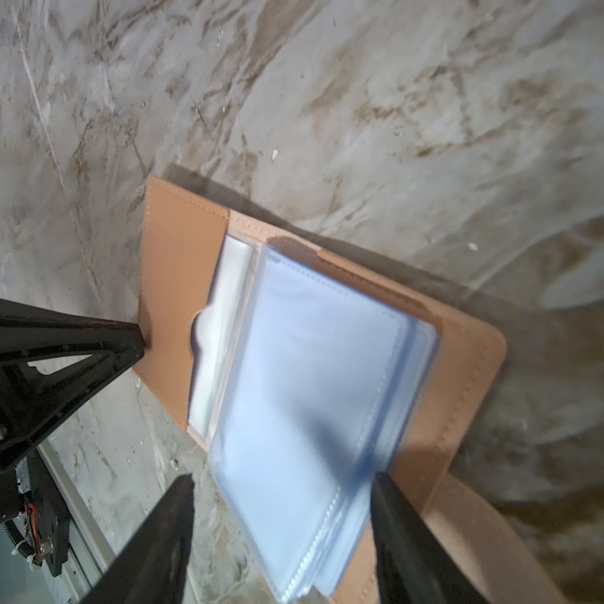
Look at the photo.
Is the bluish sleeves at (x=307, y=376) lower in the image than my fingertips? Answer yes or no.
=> No.
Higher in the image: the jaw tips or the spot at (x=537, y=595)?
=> In the image, the jaw tips appear higher than the spot at (x=537, y=595).
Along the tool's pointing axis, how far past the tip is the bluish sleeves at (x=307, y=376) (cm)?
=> 2.7 cm along the approach axis.
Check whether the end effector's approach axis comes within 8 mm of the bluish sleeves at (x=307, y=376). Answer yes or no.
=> no
